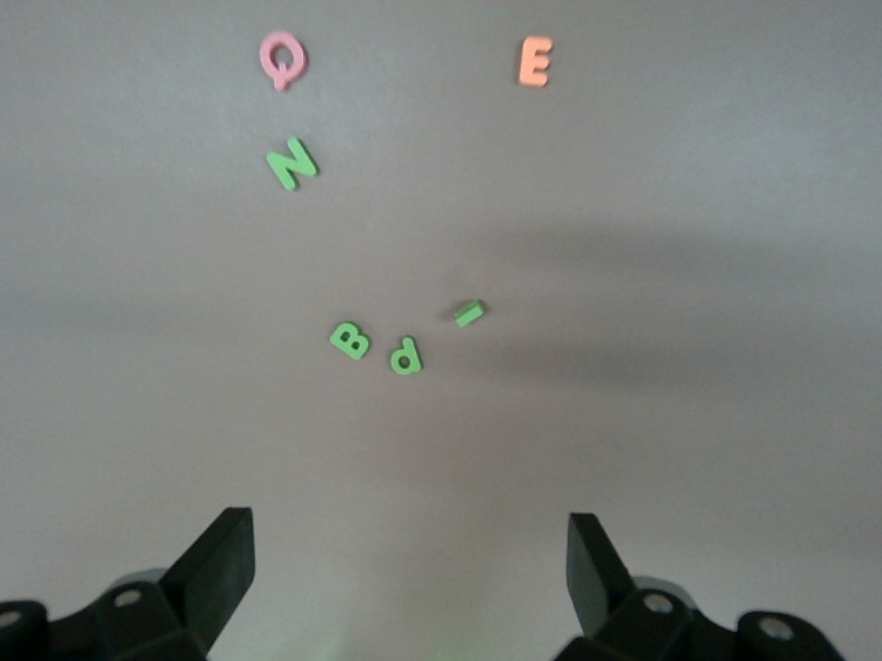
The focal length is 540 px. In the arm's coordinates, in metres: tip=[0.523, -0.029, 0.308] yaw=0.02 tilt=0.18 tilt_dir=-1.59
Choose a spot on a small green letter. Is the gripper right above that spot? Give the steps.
Small green letter: pixel (347, 338)
Spot straight below the gripper: (435, 312)
Offset right in the image ≈ -0.077 m
Offset up in the image ≈ -0.022 m
Image right, in the arm's axes = (cos(yaw), sin(yaw)) = (cos(0.02), sin(0.02)) = (1.000, 0.020)
Image up, in the arm's axes = (-sin(yaw), cos(yaw)) = (-0.020, 1.000)
Move = offset right · image right + offset up · image up = -0.077 · (1.000, 0.020) + (-0.022) · (-0.020, 1.000) = (-0.077, -0.024) m
New position = tip + move = (0.523, -0.029) + (-0.077, -0.024) = (0.446, -0.053) m
Distance to move = √((-0.077)² + (-0.024)²) = 0.081 m
Lined up (within 0.02 m)? 0.081 ≥ 0.02, so no
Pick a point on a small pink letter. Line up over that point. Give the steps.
Small pink letter: pixel (283, 75)
Spot straight below the gripper: (435, 312)
Offset right in the image ≈ -0.111 m
Offset up in the image ≈ 0.188 m
Image right, in the arm's axes = (cos(yaw), sin(yaw)) = (cos(0.02), sin(0.02)) = (1.000, 0.020)
Image up, in the arm's axes = (-sin(yaw), cos(yaw)) = (-0.020, 1.000)
Move = offset right · image right + offset up · image up = -0.111 · (1.000, 0.020) + 0.188 · (-0.020, 1.000) = (-0.115, 0.186) m
New position = tip + move = (0.523, -0.029) + (-0.115, 0.186) = (0.408, 0.157) m
Distance to move = √((-0.115)² + 0.186²) = 0.219 m
Lined up already (within 0.02 m)? 0.219 ≥ 0.02, so no
